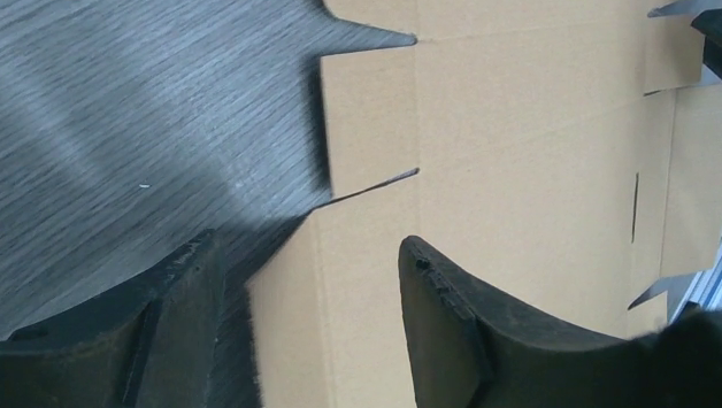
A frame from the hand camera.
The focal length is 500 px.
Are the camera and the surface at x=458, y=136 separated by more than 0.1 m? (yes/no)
yes
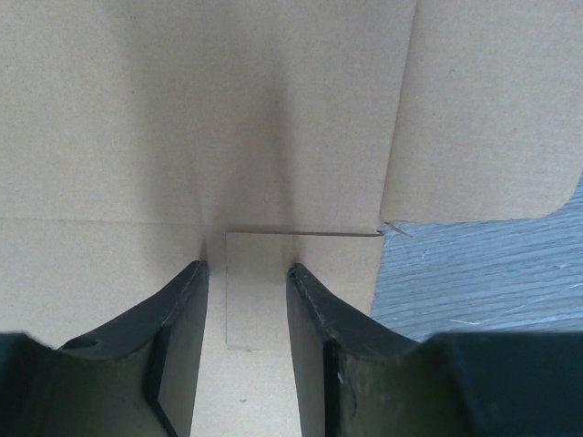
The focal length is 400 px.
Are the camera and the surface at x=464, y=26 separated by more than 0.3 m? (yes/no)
no
